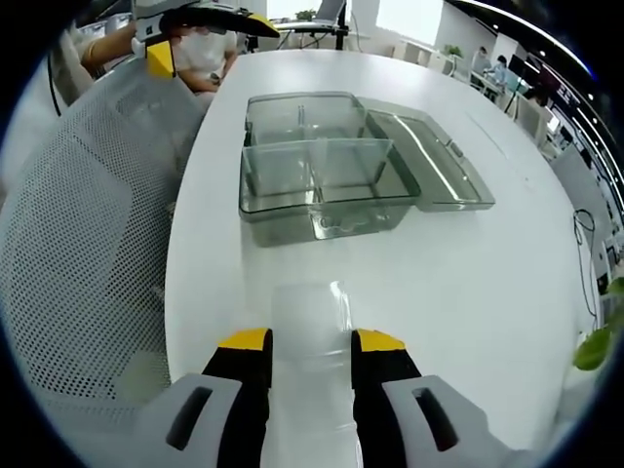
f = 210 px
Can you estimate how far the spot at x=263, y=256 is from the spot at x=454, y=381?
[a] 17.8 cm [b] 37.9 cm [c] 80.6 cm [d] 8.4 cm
a
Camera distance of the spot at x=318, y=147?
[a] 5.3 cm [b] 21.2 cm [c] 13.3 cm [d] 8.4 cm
c
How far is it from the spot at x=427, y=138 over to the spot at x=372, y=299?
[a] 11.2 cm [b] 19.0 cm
b
